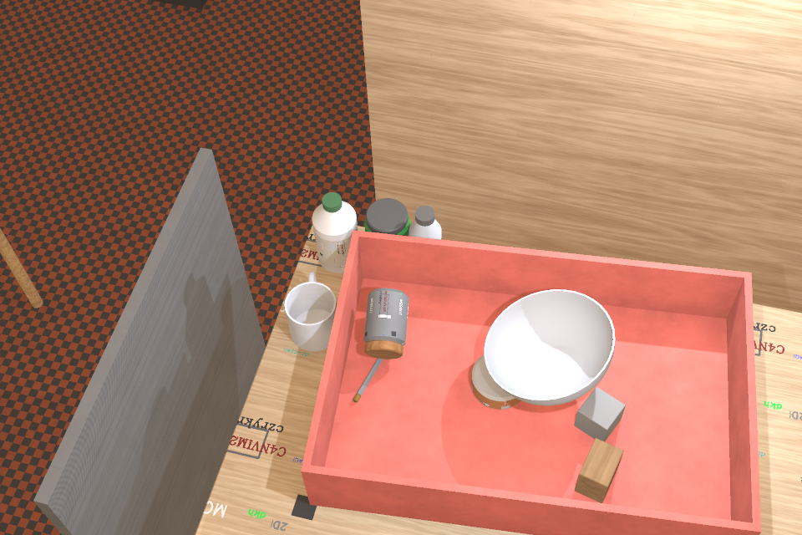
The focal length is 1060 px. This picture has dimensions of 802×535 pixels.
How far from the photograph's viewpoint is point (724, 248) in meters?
2.152

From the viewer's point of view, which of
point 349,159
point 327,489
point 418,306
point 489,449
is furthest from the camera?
point 349,159

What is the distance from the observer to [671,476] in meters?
1.519

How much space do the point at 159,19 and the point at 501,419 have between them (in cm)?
212.3

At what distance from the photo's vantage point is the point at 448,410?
5.209 ft

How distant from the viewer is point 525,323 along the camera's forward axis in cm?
159.9

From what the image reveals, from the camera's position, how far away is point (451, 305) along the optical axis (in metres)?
1.690

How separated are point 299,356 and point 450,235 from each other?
2.589 feet

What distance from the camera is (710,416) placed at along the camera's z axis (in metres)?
1.569

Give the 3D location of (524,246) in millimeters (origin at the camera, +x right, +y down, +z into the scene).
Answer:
(270, -47, 2323)

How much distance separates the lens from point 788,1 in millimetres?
1622

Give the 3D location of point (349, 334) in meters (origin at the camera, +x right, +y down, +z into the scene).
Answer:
(-0.080, 0.104, 1.644)

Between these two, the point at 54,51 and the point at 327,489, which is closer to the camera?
the point at 327,489

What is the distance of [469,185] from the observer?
2196 mm

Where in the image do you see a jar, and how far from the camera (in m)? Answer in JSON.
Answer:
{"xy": [386, 323], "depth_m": 1.587}

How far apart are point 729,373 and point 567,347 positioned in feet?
0.817

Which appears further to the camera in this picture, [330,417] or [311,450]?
[330,417]

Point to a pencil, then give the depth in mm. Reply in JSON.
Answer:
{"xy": [368, 379], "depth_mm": 1611}

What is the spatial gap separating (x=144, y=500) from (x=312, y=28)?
5.996ft
